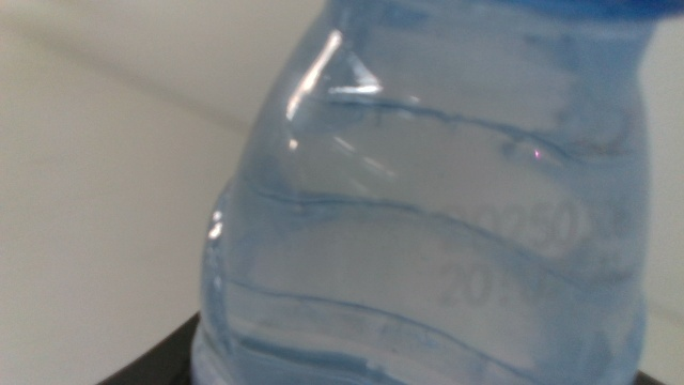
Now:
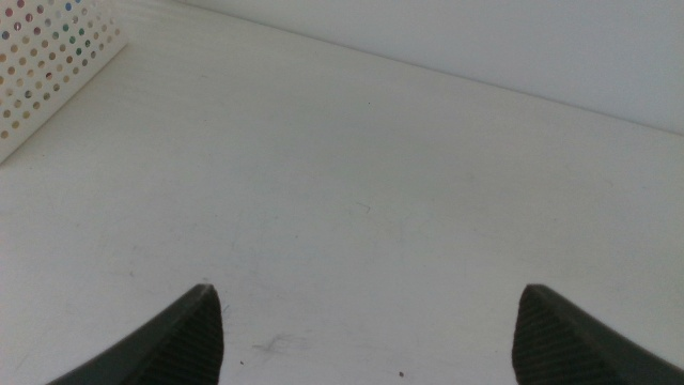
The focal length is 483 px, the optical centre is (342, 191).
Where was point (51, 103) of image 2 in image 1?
out of view
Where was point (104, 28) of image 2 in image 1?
out of view
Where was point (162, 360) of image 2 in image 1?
on the gripper
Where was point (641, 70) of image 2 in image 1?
out of view
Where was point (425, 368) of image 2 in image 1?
out of view
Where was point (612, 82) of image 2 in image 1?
out of view
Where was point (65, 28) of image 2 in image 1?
out of view
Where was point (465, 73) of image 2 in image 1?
[514, 226]
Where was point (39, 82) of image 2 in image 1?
out of view
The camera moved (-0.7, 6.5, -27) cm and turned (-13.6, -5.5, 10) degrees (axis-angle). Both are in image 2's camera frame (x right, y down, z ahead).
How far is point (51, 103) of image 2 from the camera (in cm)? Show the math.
Same point in image 1: out of view, so can't triangulate
Estimated depth ≈ 54.8 cm
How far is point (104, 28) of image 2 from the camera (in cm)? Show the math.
Same point in image 1: out of view, so can't triangulate
Estimated depth ≈ 59.0 cm
